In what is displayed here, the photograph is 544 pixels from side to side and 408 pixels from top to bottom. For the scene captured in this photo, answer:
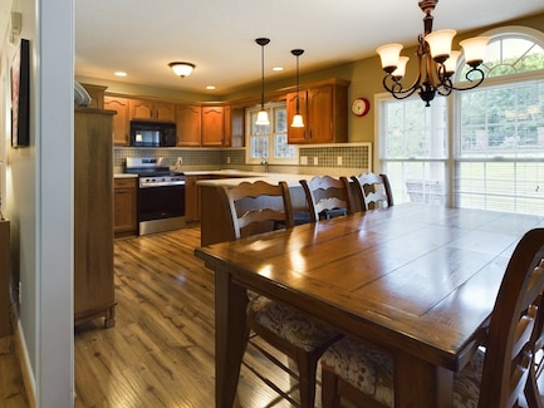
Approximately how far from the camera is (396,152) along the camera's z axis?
13.3 feet

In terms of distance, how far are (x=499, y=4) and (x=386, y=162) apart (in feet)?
6.29

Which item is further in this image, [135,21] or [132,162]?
[132,162]

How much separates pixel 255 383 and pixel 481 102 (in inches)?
131

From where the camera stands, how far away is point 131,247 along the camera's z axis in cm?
432

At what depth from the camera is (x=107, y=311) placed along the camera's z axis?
7.77 ft

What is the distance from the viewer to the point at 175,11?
2707 mm

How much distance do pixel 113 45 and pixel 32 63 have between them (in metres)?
2.39

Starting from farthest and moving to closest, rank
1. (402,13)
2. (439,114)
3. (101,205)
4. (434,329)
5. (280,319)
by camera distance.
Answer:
(439,114) → (402,13) → (101,205) → (280,319) → (434,329)

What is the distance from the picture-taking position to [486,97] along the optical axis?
3306 millimetres

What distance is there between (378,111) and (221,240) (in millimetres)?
2484

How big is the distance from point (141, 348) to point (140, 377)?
291 mm

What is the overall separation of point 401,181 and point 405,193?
16 cm

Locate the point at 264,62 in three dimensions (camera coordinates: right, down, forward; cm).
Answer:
(-11, -191, 425)

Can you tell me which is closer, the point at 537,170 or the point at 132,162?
the point at 537,170

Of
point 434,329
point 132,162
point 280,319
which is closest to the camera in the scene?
point 434,329

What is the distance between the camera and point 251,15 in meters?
2.82

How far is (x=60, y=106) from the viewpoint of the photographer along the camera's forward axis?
1.41m

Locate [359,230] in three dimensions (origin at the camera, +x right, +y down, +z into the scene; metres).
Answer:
(0.49, 0.14, 1.92)

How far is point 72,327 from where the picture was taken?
1.56 metres

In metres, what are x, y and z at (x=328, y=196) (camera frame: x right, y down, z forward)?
(0.38, -0.07, 2.30)

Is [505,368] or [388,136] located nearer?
[505,368]

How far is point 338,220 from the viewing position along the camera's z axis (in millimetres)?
2174
